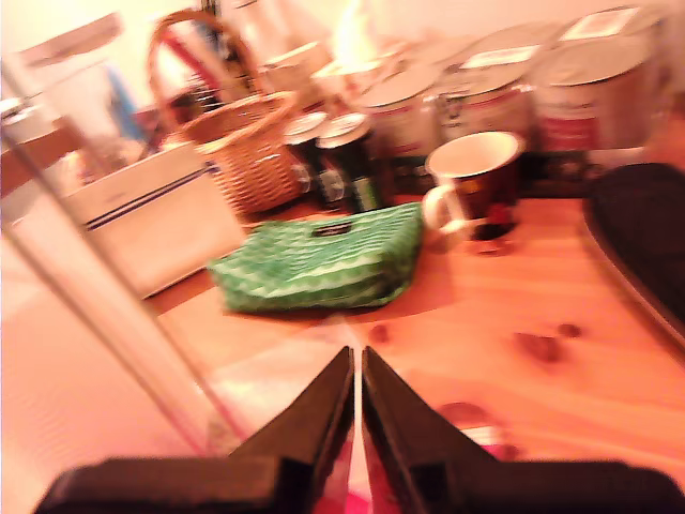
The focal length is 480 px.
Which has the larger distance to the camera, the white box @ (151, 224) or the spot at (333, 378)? white box @ (151, 224)
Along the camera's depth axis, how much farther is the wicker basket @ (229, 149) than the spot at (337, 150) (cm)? 8.7
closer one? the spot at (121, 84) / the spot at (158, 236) spot at (158, 236)
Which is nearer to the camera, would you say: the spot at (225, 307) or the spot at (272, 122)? spot at (225, 307)
